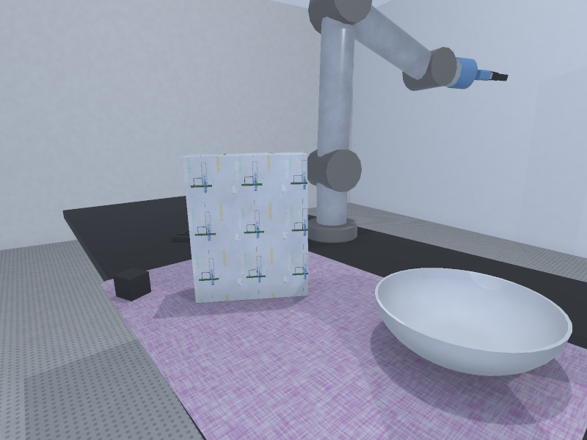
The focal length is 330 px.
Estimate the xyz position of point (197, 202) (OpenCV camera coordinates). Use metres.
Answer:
(-0.125, -0.023, 0.433)

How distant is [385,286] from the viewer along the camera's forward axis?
0.40 m

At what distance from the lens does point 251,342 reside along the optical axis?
37.5 centimetres

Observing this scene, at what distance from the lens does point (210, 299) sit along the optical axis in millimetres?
467

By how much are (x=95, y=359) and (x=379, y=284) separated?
5.180ft

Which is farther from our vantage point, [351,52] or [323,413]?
[351,52]

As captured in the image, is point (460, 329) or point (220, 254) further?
point (220, 254)

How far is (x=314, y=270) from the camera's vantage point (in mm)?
574

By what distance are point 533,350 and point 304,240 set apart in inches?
10.78

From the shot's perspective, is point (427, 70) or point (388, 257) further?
point (427, 70)

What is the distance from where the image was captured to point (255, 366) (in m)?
0.34

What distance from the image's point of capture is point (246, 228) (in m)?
0.45

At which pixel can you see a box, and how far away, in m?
(247,225), 0.448 m

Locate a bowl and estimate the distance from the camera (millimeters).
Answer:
(472, 320), 398 millimeters

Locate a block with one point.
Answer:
(132,284)

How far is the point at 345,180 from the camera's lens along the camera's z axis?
703mm

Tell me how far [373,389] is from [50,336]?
6.335 ft

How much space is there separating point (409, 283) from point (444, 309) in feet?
0.17

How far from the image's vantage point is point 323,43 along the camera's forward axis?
66.8 cm

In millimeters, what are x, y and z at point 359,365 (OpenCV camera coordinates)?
(66, 145, 333)
